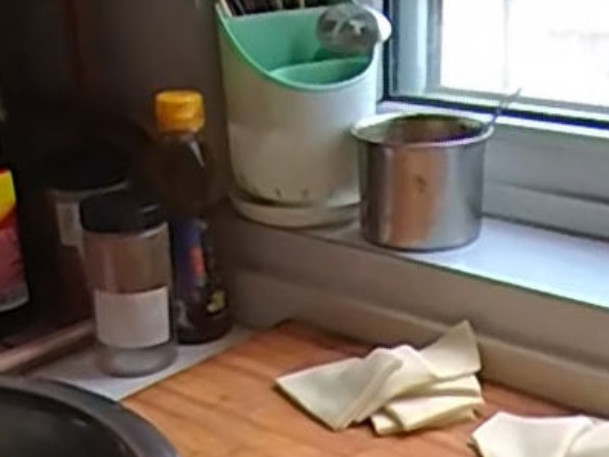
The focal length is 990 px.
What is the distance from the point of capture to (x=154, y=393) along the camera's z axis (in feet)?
2.086

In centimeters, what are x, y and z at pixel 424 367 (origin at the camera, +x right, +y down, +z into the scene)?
(7.1, 8.3, 59.2)

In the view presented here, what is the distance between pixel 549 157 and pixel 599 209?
0.049m

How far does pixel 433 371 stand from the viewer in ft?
1.927

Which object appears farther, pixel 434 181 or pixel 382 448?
pixel 434 181

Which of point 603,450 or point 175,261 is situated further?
point 175,261

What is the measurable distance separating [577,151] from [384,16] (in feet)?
0.618

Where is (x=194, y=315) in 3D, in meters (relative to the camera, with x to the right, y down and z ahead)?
(-0.082, 0.064, 0.739)

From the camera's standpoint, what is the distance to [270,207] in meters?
0.743

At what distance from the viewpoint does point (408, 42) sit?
79.8 centimetres

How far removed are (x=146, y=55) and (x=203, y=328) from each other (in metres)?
0.256

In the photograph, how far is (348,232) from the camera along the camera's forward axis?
0.732 meters

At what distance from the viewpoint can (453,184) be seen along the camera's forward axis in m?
0.680

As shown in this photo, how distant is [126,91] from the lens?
86.1 centimetres

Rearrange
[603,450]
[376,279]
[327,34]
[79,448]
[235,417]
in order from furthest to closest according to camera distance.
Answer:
[376,279], [327,34], [235,417], [603,450], [79,448]

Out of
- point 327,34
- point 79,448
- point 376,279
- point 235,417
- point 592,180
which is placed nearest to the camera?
point 79,448

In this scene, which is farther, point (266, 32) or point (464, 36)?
point (464, 36)

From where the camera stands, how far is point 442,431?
0.568 metres

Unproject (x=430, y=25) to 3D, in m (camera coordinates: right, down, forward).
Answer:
(0.103, -0.166, 0.808)

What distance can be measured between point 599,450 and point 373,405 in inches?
5.15

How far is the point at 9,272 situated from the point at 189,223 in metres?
0.148

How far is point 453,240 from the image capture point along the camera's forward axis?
0.702 meters
